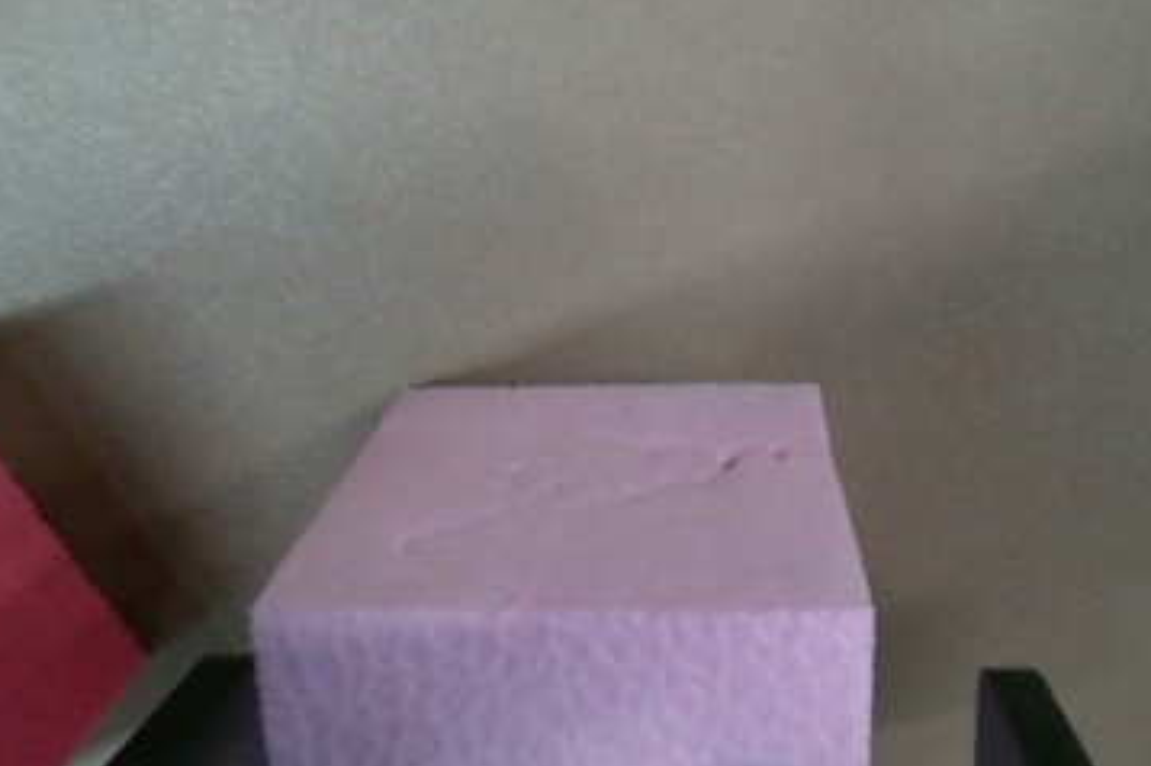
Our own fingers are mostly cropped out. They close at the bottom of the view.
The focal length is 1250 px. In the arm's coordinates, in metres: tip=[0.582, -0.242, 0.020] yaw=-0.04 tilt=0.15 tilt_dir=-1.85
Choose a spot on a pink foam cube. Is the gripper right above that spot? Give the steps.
Pink foam cube: at (580, 722)
Where the gripper would land: (623, 736)
Gap right in the image ≈ 0.000 m
Gap up in the image ≈ 0.027 m
Image right, in the arm's axes = (cos(yaw), sin(yaw)) = (cos(-0.04), sin(-0.04)) = (0.999, -0.040)
Image up, in the arm's axes = (-sin(yaw), cos(yaw)) = (0.040, 0.999)
Move = gap right * image right + gap up * image up = 0.000 * (0.999, -0.040) + 0.027 * (0.040, 0.999) = (0.001, 0.027) m
Goal = tip + move = (0.582, -0.242) + (0.001, 0.027) = (0.583, -0.215) m
Length of the move = sqrt(0.001^2 + 0.027^2) = 0.027 m
Lined up (within 0.02 m)? 0.027 >= 0.02, so no
